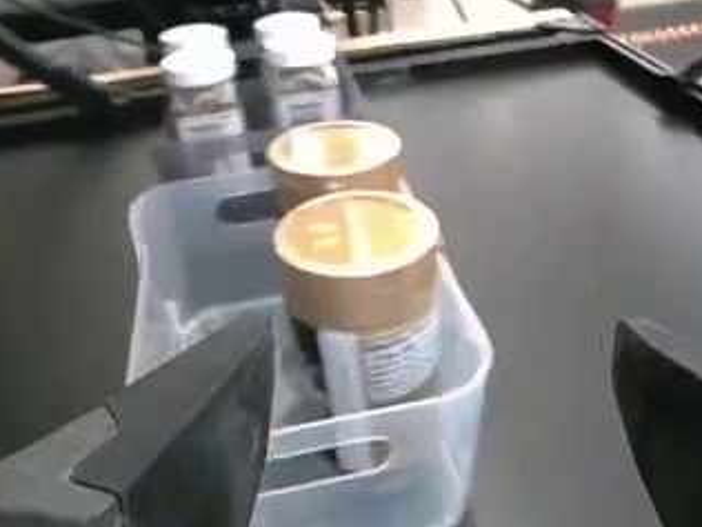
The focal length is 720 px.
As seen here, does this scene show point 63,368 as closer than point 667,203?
Yes

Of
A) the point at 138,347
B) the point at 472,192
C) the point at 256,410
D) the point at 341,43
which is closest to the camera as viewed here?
the point at 256,410

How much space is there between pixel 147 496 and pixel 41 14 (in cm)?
100.4

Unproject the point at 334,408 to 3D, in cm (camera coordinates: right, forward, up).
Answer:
(-0.6, 26.8, -5.3)

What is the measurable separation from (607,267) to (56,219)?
15.60 inches

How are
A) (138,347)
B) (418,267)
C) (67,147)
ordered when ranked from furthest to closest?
(67,147) → (138,347) → (418,267)

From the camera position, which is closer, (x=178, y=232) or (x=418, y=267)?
(x=418, y=267)

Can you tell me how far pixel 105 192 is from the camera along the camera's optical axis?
57.8 cm

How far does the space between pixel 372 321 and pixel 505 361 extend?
0.472 ft

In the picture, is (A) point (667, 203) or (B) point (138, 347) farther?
(A) point (667, 203)

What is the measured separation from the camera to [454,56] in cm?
75.6

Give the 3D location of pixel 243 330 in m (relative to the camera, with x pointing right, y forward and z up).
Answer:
(-0.015, 0.099, -0.009)

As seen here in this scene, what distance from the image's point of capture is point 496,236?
0.47 m

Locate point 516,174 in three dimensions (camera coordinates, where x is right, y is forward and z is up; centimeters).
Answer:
(12.7, 54.6, 6.9)

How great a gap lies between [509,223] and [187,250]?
0.709 ft

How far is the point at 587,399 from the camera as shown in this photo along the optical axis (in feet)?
1.11

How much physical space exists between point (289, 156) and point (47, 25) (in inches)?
30.30

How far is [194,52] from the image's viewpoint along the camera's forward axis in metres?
0.48

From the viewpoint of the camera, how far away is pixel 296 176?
30.5 cm

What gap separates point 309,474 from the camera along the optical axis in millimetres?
254

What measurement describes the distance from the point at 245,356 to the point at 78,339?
0.36 metres

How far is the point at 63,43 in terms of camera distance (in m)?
0.96

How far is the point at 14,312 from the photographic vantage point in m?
0.45
